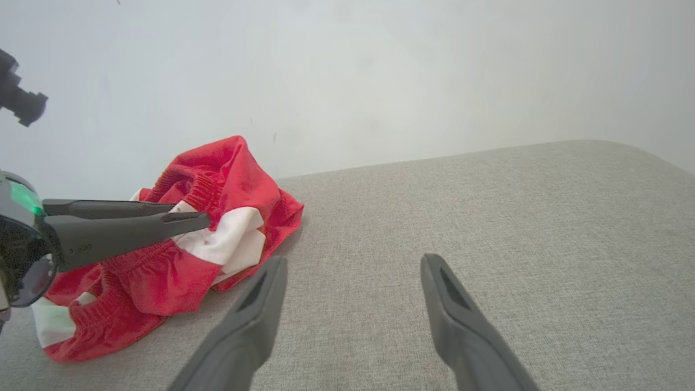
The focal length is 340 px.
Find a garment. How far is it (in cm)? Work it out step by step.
Pixel: (111, 300)
Opposite edges: (53, 359), (263, 171)
Size in pixels = sqrt((263 - 53)**2 + (359 - 171)**2) = 282 px
Physical size ~ 17.6 cm
Distance from the camera = focal length * physical size / size in pixels = 340 * 17.6 / 282 = 21.2 cm
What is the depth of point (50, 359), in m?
0.21
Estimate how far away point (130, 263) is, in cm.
20.5
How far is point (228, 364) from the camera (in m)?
0.07
